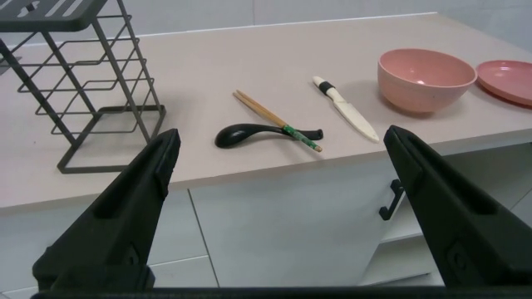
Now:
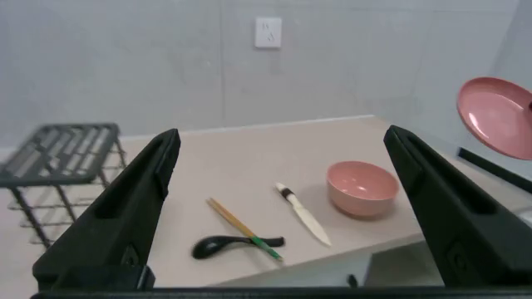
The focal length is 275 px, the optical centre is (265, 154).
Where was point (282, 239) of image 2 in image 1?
[320, 132]
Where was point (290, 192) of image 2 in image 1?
[330, 86]
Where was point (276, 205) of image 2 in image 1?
[313, 99]
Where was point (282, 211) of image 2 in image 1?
[320, 105]
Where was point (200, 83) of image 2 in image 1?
out of view
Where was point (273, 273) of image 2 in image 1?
[309, 166]
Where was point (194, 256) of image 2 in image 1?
[217, 144]
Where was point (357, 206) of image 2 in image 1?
[417, 96]
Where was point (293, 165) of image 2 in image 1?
[334, 61]
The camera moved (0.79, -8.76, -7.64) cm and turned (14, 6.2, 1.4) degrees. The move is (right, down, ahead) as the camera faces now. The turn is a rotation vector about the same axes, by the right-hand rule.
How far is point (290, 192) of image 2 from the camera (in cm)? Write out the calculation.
Match in image 1: (330, 86)
Lens distortion: small
Without the rotation = (330, 86) rotated by (-14, -6.2, -1.4) degrees = (297, 154)
Shift in y = 154 - 192 = -38 px
Pixels from centre = 154 - 154 = 0 px
Depth = (focal length · move down - pixels from centre · move ahead) / shift = (275 · (-8.76) - 0 · (-7.64)) / (-38) = (-2409 - 0) / (-38) = -2409 / (-38) = 63.4 cm
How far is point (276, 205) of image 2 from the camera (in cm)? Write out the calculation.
Match in image 1: (313, 99)
Lens distortion: small
Without the rotation = (313, 99) rotated by (-14, -6.2, -1.4) degrees = (282, 166)
Shift in y = 166 - 205 = -39 px
Pixels from centre = 166 - 154 = 12 px
Depth = (focal length · move down - pixels from centre · move ahead) / shift = (275 · (-8.76) - 12 · (-7.64)) / (-39) = (-2409 - (-91.68)) / (-39) = -2317.32 / (-39) = 59.4 cm
